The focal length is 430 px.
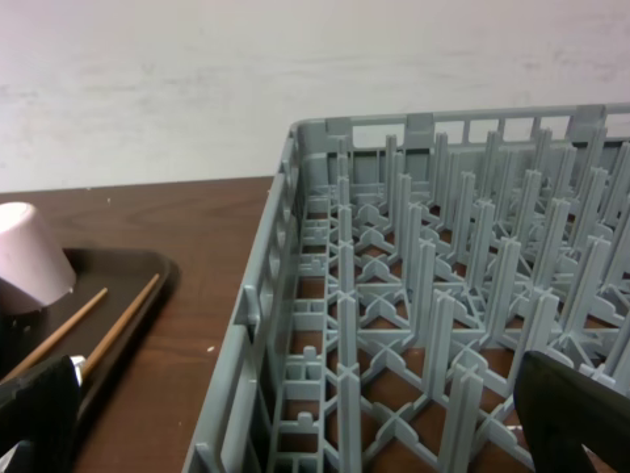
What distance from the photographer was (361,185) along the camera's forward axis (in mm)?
512

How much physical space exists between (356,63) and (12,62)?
444 mm

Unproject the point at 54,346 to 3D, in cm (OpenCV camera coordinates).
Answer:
(-21.2, 8.9, 33.6)

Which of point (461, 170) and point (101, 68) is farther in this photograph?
point (101, 68)

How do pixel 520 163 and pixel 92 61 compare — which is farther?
pixel 92 61

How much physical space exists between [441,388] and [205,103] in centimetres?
45.4

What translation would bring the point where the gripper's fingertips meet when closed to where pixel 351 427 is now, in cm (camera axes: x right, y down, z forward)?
(2.2, 6.0, 11.7)

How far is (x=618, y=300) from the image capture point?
0.351 m

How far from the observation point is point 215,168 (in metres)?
0.605

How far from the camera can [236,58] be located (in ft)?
1.742

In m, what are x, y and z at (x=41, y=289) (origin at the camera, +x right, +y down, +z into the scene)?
(-0.246, 0.048, 0.371)

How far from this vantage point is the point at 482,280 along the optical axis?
0.363 metres

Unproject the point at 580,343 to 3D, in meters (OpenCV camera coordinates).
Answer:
(0.190, 0.076, 0.309)

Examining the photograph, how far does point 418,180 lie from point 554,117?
0.612 feet

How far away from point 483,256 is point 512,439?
0.498 ft

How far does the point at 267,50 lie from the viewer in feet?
1.725

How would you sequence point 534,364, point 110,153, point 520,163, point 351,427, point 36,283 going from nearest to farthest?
point 534,364
point 351,427
point 36,283
point 520,163
point 110,153

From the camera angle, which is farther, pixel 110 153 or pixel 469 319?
pixel 110 153

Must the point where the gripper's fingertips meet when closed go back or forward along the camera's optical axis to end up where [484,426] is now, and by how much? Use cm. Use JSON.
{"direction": "forward", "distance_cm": 15.3}

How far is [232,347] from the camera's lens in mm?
199

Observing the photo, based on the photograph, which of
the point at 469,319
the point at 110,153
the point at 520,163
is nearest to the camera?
the point at 469,319

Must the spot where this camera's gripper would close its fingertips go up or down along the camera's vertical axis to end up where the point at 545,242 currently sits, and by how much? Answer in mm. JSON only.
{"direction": "up", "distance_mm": 30}

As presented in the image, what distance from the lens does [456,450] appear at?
22.4 centimetres

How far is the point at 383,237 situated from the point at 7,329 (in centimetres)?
35.9

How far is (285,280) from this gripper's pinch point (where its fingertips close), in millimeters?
226

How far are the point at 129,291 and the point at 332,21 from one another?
0.384 meters

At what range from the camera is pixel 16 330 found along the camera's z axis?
356 mm
